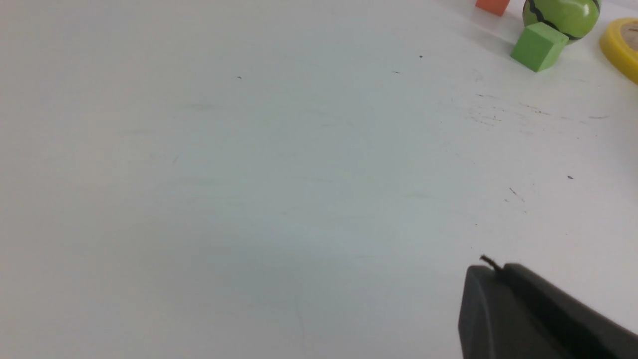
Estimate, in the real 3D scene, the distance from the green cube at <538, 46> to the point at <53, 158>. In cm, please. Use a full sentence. Taking depth into account, the green cube at <538, 46> and the point at <53, 158> are 43.6 centimetres apart.
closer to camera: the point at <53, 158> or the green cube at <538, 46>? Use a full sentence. Comparing the point at <53, 158> with the green cube at <538, 46>, the nearer to the camera is the point at <53, 158>.
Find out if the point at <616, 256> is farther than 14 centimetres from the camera Yep.
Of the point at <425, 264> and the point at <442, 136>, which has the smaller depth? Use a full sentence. Comparing the point at <425, 264> and the point at <442, 136>, the smaller distance from the camera belongs to the point at <425, 264>.
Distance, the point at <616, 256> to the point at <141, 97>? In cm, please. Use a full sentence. distance from the point at <616, 256> to the point at <141, 97> is roughly 33.3 centimetres
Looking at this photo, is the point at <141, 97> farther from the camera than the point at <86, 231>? Yep.
